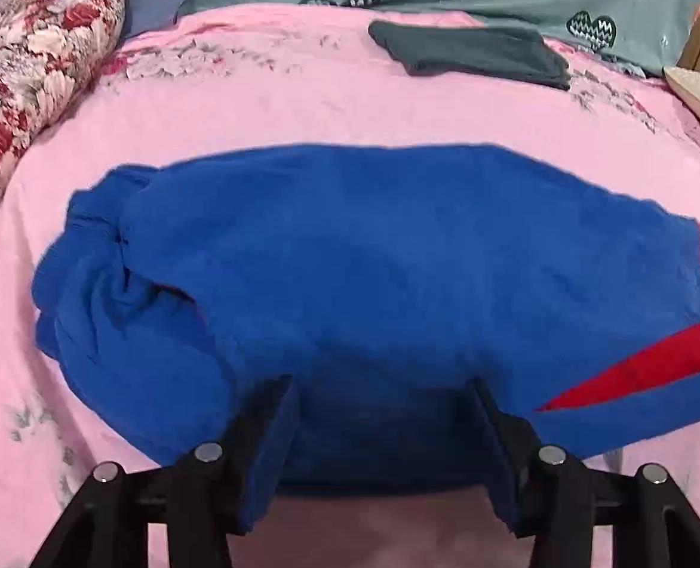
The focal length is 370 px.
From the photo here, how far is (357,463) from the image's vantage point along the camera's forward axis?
108mm

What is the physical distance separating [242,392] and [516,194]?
0.572ft

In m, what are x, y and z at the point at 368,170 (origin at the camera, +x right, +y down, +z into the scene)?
(0.009, -0.061, 0.192)

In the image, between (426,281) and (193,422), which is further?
(426,281)

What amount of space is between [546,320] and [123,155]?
0.323 m

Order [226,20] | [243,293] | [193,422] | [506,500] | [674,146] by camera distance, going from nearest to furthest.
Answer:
1. [506,500]
2. [193,422]
3. [243,293]
4. [674,146]
5. [226,20]

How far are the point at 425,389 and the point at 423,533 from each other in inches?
1.97

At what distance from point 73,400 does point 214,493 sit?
109 mm

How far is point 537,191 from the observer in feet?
0.635

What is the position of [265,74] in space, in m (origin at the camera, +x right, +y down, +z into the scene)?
(-0.097, -0.230, 0.351)

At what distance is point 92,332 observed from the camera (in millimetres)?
110

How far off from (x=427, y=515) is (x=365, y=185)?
15.1cm

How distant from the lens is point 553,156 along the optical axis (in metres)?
0.269

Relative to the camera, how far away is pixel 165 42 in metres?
0.441

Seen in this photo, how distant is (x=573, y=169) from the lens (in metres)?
0.259

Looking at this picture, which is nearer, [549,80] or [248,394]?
[248,394]

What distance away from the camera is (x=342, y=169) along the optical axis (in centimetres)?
18.7

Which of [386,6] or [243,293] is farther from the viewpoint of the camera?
[386,6]

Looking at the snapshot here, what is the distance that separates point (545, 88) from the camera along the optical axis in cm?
37.3

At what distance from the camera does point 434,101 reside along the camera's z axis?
31.8cm

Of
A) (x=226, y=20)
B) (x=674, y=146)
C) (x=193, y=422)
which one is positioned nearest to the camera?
(x=193, y=422)

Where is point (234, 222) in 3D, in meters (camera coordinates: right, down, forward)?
(-0.049, -0.026, 0.148)

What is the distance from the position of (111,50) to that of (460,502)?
699 millimetres
